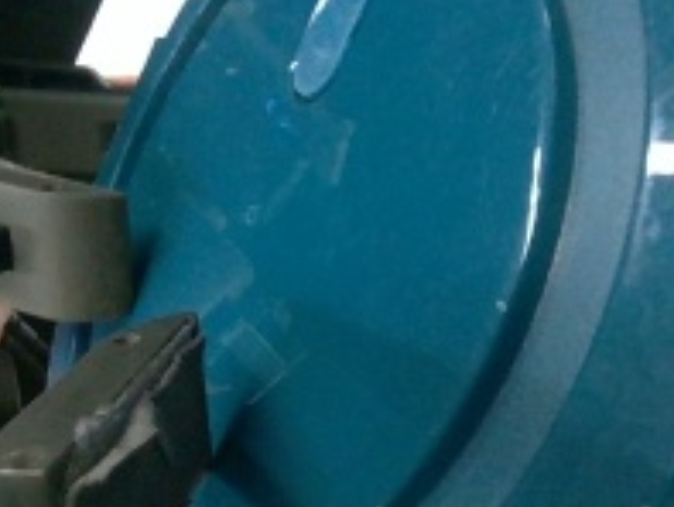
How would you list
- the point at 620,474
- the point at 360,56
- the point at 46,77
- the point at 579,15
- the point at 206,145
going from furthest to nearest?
the point at 46,77
the point at 206,145
the point at 360,56
the point at 579,15
the point at 620,474

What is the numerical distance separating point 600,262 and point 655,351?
0.034 feet

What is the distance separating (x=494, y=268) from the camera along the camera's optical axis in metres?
0.064

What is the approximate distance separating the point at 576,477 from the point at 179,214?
0.310 ft

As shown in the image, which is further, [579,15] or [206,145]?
[206,145]

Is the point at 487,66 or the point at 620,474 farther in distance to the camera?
the point at 487,66

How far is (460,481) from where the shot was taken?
0.230ft

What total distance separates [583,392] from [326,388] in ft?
0.115

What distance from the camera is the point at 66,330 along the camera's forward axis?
0.511ft

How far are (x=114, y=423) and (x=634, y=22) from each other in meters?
0.063

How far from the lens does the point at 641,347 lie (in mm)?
59

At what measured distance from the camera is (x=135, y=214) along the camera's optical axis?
15.4cm

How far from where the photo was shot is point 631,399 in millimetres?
58

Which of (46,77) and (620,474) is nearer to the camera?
(620,474)

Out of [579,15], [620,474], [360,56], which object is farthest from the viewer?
[360,56]

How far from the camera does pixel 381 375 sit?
8.1cm

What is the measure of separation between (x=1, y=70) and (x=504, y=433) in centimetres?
20.1

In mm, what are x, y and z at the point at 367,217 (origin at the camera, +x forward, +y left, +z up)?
(84, -4, 4)

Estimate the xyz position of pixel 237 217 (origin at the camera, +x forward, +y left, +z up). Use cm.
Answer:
(11.9, 1.5, 0.5)

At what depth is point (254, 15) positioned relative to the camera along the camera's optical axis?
125mm

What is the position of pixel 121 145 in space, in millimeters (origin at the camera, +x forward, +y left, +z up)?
(163, 44, 22)

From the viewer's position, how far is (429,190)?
0.077 metres

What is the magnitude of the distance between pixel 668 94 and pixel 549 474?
0.035 meters
